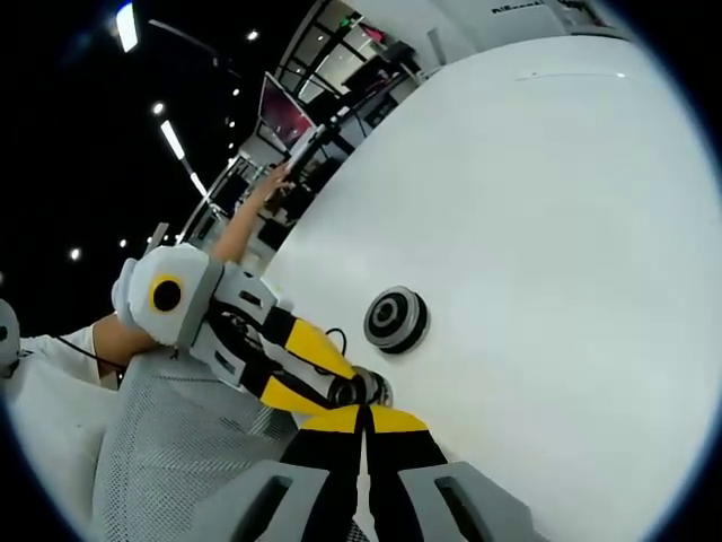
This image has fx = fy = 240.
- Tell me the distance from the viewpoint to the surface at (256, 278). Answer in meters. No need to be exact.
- 0.16 meters
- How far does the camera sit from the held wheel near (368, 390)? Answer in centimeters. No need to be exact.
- 13 centimeters
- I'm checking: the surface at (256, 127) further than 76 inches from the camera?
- yep
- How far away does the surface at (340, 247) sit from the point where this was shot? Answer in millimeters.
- 296 millimeters
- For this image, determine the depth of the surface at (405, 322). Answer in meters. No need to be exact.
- 0.14 meters
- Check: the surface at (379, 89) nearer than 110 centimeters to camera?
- nope
